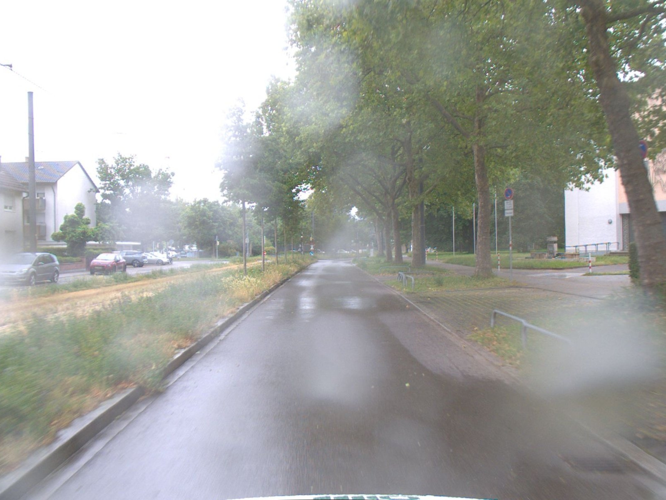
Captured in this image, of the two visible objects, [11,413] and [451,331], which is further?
[451,331]

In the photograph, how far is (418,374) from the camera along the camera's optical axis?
8.37m

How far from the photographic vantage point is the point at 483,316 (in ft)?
47.3

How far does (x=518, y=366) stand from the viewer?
8720 millimetres

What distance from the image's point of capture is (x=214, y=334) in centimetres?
1125

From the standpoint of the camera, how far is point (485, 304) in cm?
1676

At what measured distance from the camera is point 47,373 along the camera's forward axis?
6453 mm

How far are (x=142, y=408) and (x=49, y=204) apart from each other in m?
73.8

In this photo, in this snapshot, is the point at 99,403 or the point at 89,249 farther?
the point at 89,249

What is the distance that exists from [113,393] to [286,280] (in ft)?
79.2

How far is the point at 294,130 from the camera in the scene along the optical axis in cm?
3465

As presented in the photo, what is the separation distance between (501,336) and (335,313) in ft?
18.1

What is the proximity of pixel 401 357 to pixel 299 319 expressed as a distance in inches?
199

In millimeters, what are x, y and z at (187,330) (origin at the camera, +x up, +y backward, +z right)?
(-1173, -10274, -2219)

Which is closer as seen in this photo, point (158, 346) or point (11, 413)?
point (11, 413)

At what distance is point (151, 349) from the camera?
31.0 ft

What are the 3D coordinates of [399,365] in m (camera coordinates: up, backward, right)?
(-1.46, -8.97, 0.88)

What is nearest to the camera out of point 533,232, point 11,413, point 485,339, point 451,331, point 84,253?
point 11,413

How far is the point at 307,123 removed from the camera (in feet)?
114

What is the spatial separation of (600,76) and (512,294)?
8.77 meters

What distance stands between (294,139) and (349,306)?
63.1ft

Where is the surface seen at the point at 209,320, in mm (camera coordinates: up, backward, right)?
(-1161, -11668, -2135)

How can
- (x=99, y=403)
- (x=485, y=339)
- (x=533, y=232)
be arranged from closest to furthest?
(x=99, y=403) < (x=485, y=339) < (x=533, y=232)
